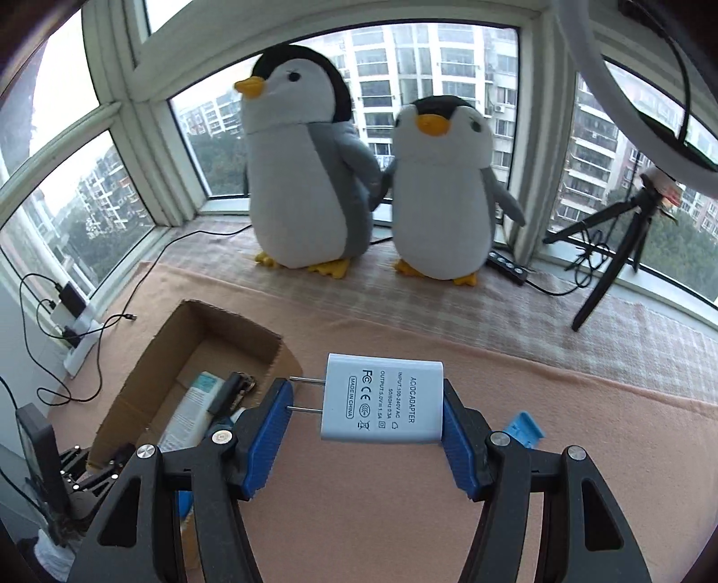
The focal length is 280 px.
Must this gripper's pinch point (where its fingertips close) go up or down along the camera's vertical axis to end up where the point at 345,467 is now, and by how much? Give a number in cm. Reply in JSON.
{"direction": "down", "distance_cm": 10.0}

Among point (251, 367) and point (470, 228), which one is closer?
point (470, 228)

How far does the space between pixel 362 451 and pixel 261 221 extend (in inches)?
11.79

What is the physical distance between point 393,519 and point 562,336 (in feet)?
0.868

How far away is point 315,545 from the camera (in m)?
0.171

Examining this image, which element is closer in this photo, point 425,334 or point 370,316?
point 425,334

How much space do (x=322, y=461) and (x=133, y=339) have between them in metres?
0.379

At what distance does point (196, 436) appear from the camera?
21.5cm

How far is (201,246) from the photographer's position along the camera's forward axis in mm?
479

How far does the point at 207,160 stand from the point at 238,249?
0.265 m

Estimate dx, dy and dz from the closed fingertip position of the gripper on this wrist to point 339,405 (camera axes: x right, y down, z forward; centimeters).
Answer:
(-0.9, -0.2, -3.2)

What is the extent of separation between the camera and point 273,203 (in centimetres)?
30.9

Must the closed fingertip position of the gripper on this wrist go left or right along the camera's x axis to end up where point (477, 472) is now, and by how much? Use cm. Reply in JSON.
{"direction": "right", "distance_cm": 3.1}

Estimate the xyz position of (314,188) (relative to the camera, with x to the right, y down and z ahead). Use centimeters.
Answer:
(-5.2, -13.9, 28.8)

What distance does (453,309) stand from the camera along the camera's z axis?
1.004 ft

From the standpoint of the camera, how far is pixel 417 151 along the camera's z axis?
22.8cm

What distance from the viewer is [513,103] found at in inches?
8.76

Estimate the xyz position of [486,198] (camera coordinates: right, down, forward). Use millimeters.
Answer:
(127, -114, 242)

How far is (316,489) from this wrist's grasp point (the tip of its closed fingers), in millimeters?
146

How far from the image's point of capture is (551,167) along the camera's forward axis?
0.224 meters

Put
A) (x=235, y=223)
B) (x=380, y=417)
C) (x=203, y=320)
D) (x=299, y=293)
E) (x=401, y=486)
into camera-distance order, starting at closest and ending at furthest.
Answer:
(x=380, y=417)
(x=401, y=486)
(x=203, y=320)
(x=299, y=293)
(x=235, y=223)

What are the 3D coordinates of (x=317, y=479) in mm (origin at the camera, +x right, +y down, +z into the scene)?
(-38, 148, 210)

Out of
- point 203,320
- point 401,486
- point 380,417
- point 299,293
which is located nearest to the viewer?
point 380,417

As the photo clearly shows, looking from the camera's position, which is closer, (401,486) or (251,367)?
(401,486)

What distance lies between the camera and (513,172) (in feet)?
0.915

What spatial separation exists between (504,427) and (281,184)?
34.6 centimetres

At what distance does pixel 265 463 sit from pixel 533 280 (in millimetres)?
364
